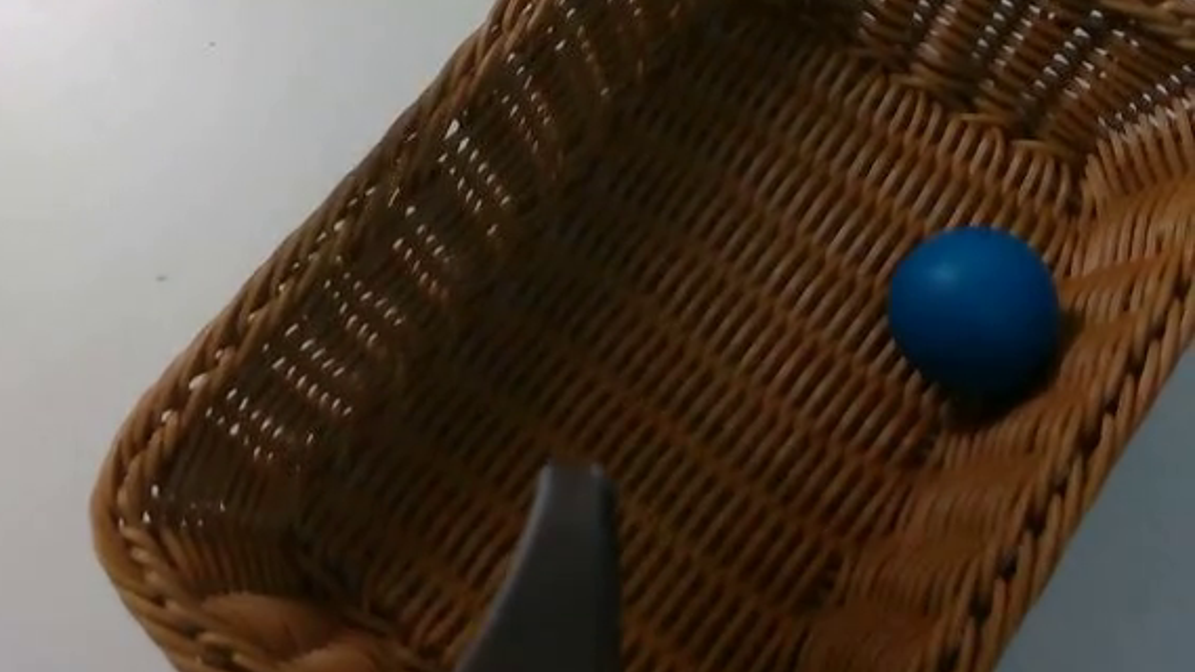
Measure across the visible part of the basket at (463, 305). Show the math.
Physical size ~ 20.0 cm
Edge pixels: (376, 148), (1057, 560)
Size in the image = sqrt((1057 - 376)**2 + (560 - 148)**2) = 796 px
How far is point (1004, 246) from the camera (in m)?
0.347
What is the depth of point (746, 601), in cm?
34.8
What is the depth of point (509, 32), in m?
0.368
